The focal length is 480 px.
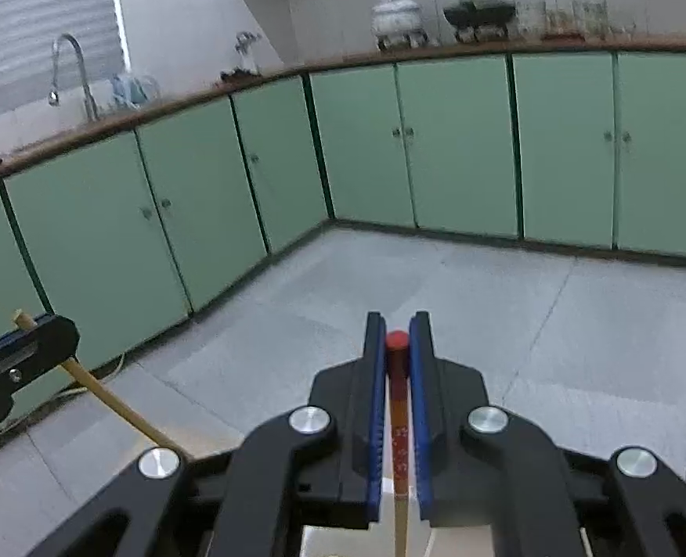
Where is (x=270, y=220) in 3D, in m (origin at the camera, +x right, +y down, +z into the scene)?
(-0.301, -0.236, 1.968)

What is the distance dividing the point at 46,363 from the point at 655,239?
1693mm

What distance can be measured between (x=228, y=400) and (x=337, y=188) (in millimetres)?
1178

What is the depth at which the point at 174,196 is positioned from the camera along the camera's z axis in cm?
156.5

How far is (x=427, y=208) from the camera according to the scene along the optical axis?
1.922 meters

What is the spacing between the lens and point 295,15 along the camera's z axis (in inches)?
95.76

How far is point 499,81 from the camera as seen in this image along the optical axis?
1462mm

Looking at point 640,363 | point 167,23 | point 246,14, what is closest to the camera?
point 640,363

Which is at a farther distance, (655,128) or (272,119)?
(272,119)

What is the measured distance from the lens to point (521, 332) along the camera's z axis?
1.344 meters

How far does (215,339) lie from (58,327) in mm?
1491

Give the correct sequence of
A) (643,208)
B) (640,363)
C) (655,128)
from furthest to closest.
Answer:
(643,208)
(655,128)
(640,363)

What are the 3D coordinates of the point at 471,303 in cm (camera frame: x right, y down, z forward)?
(41.5, 8.8, 152.4)

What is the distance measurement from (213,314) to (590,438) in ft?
4.403

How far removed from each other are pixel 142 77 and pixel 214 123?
577 millimetres

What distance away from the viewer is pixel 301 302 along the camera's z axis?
5.747 feet

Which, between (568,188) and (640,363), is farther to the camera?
(568,188)

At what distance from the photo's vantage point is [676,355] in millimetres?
1060

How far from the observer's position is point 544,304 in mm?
1429

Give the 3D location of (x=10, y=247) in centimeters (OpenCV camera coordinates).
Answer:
(-98.8, -5.1, 117.2)

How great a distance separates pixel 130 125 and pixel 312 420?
5.069ft

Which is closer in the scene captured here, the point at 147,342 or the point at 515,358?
the point at 515,358

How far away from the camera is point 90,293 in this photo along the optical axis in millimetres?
1397
